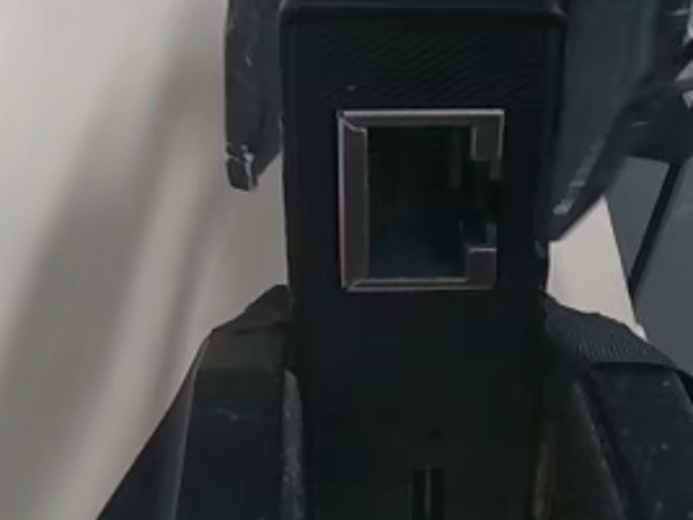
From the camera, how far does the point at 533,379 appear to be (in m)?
0.08

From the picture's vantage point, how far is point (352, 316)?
0.08 metres

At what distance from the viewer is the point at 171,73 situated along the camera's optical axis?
0.29 metres

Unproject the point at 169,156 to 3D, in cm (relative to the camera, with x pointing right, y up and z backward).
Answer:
(-4.6, 2.7, -26.2)

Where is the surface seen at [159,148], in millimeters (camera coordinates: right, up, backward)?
(-49, 29, -263)

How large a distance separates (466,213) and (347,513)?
0.03m

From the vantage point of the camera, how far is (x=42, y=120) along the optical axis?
9.99 inches

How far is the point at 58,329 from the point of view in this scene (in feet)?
0.68

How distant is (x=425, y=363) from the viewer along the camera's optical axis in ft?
0.27

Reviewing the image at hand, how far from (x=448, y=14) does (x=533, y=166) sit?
13 mm

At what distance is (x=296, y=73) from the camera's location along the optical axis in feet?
0.25

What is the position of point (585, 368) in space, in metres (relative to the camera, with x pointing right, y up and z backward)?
(0.018, -0.008, -0.078)

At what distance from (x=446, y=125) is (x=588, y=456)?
0.03 metres

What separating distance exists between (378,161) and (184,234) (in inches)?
6.64

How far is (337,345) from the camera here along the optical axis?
0.08m

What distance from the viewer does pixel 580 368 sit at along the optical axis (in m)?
0.08
